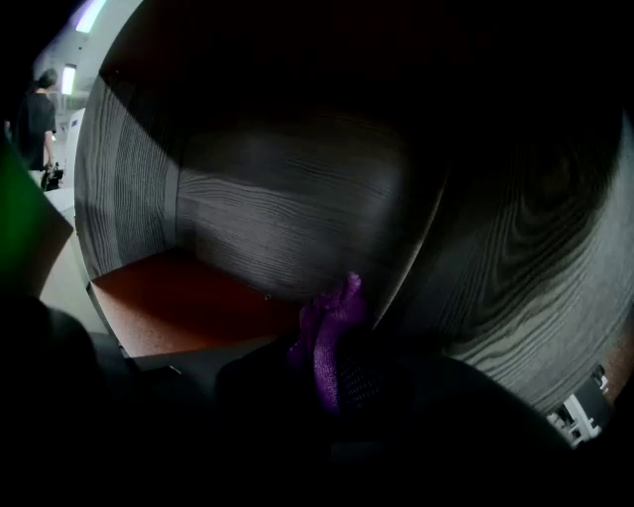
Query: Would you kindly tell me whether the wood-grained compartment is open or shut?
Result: It is open.
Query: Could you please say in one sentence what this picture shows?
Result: It shows a wide-angle view into a dim, grey wood-grained compartment with a reddish-brown floor and a purple, glove-like object at its front.
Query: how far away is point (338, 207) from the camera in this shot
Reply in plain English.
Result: Roughly 12.8 cm.
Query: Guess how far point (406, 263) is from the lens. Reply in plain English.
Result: Close to 13.2 cm.
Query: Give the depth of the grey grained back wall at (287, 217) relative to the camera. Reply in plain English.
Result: Approximately 13.9 cm.
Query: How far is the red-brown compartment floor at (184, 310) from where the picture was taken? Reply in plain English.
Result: Around 10.4 cm.
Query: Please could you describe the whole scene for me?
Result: The camera looks into a dark compartment with grey wood-grained surfaces and a reddish-brown floor, with a purple textured object like a gloved hand near the lower middle. At the upper left, a person in dark clothing stands in a bright room with ceiling lights. Much of the edge of the picture is black or in deep shadow, with a patch of green at the left.
